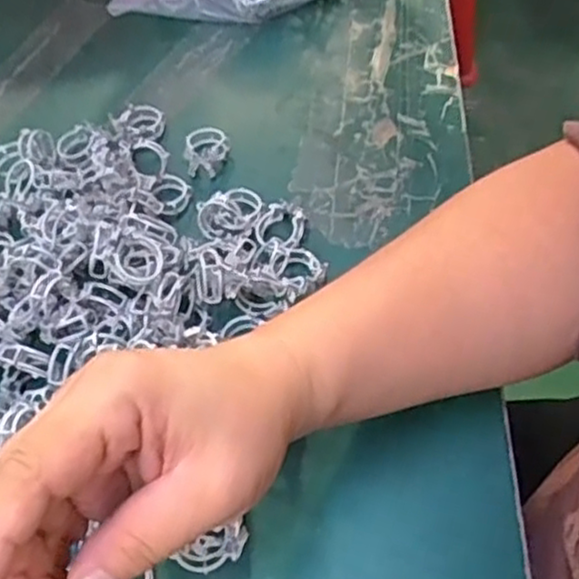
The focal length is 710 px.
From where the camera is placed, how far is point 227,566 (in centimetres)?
30.1

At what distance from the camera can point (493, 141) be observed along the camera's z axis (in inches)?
53.84

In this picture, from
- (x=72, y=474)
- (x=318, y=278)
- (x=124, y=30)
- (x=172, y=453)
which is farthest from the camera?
(x=124, y=30)

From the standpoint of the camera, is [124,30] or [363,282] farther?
[124,30]

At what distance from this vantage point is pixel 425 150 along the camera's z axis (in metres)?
0.422

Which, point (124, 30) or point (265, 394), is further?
point (124, 30)

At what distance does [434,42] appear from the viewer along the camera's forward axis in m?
0.469

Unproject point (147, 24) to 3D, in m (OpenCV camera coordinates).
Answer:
(-0.099, -0.183, 0.509)

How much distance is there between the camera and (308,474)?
0.321 m

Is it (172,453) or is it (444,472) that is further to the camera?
(444,472)

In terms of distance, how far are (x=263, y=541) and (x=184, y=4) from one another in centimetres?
37.0

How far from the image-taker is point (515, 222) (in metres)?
0.308

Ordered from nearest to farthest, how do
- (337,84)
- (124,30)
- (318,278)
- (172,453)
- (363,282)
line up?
(172,453), (363,282), (318,278), (337,84), (124,30)

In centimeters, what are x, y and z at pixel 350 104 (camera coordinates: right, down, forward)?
(3.7, -11.3, 44.5)

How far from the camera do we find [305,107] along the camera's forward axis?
45.0 cm

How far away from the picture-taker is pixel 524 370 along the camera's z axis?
0.313 m

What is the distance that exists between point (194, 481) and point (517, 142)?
1.325 m

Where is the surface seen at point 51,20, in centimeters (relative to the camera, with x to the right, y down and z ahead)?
(-17.0, -19.2, 52.4)

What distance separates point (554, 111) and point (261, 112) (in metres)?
1.225

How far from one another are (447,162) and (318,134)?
0.080 metres

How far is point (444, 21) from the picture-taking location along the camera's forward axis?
0.475m

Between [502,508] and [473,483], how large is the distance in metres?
0.016

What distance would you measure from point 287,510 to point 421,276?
0.120 meters
